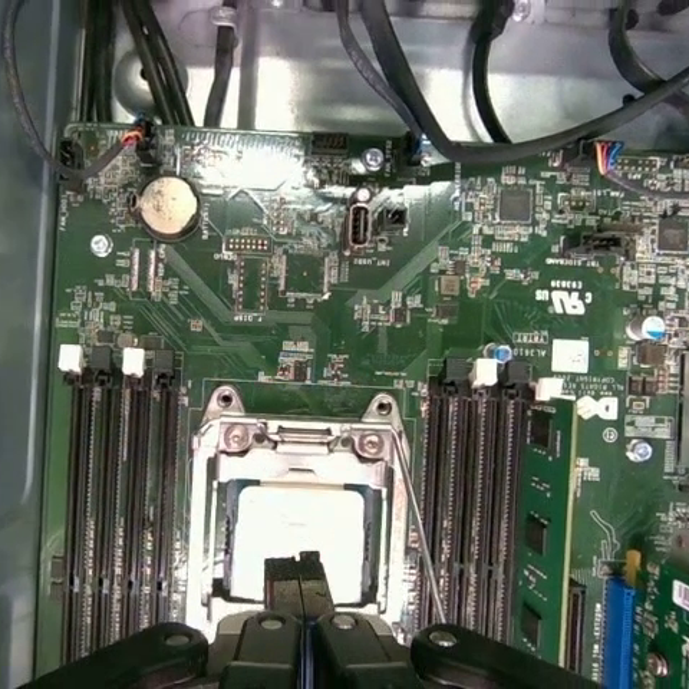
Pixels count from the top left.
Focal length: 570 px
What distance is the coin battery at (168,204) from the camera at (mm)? From the viewpoint of this photo, the coin battery at (168,204) is 195mm away.
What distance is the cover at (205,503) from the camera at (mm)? From the viewpoint of this photo, the cover at (205,503) is 198mm away.
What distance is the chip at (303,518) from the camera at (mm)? From the viewpoint of this photo, the chip at (303,518) is 192mm away.
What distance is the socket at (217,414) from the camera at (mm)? From the viewpoint of this photo, the socket at (217,414) is 199mm away.
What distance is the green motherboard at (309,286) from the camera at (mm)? From the viewpoint of this photo, the green motherboard at (309,286) is 202mm away.
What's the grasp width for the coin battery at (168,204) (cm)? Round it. The width across the coin battery at (168,204) works out to 2cm.
